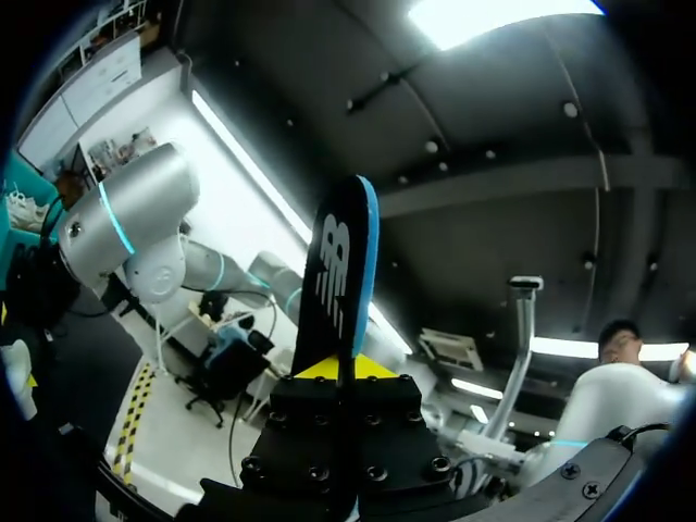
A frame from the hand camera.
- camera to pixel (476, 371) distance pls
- 346.7 centimeters
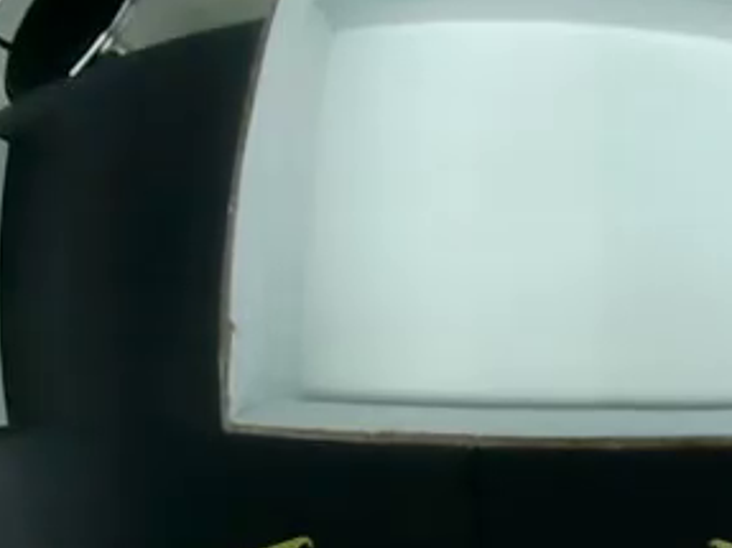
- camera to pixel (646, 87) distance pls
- 33.1 centimeters
